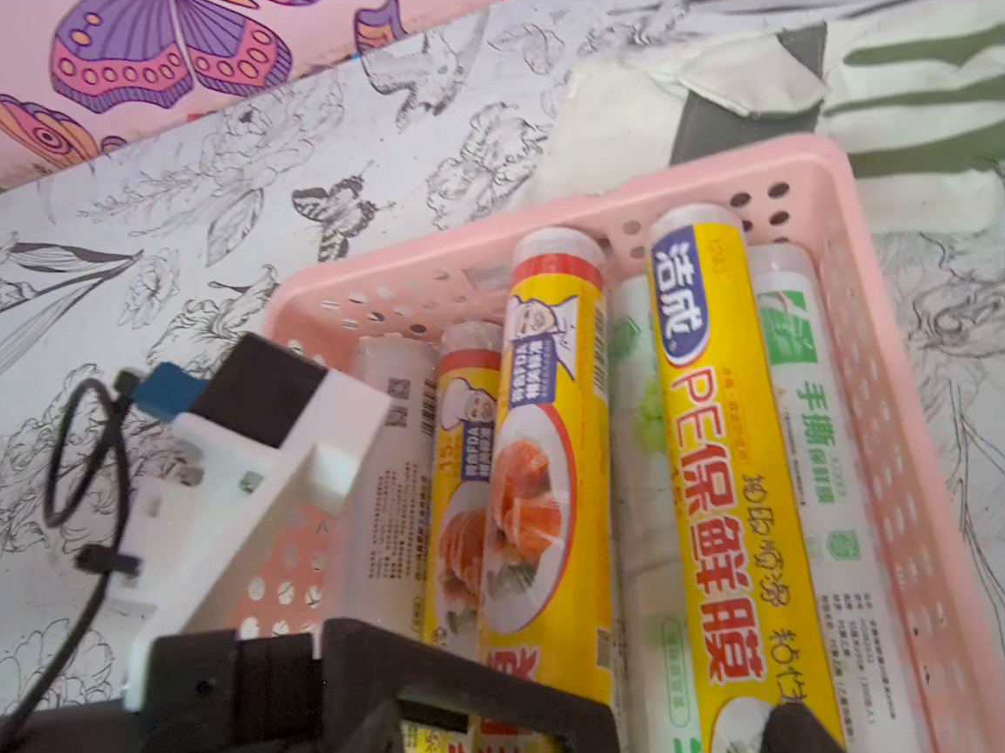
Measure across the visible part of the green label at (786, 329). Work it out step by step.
Actual span ≈ 2.9 cm
Opposite edges: (779, 291), (793, 363)
Span in the image = √((793 − 779)² + (363 − 291)²) = 73 px
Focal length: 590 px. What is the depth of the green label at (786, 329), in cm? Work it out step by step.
Distance from the camera = focal length × actual span / span in the image = 590 × 2.9 / 73 = 23.4 cm
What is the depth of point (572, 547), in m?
0.185
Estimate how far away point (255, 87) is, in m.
0.533
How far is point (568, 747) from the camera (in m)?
0.142
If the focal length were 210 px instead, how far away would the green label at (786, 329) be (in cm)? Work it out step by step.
Distance from the camera = focal length × actual span / span in the image = 210 × 2.9 / 73 = 8.3 cm
